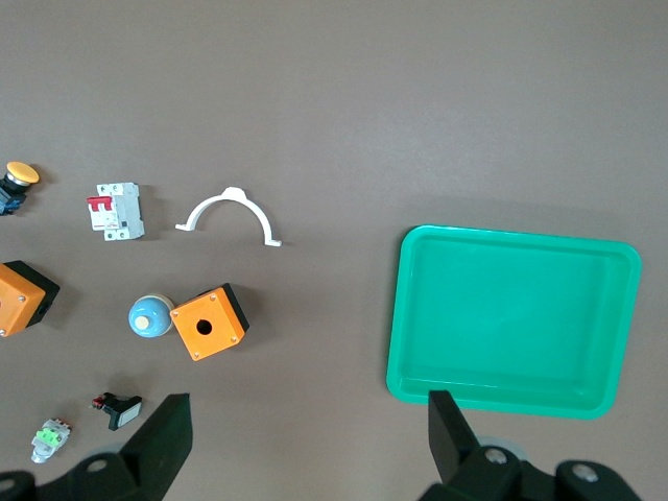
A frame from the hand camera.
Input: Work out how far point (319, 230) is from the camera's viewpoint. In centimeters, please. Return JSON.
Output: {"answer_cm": 59}
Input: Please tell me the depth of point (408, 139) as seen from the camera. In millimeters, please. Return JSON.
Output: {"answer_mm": 560}
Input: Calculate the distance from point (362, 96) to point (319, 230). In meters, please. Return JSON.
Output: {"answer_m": 0.19}
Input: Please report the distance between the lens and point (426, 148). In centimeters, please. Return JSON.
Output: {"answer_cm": 56}
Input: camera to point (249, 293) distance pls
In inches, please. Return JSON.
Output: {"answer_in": 24}
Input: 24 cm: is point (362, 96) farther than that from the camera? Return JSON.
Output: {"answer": true}
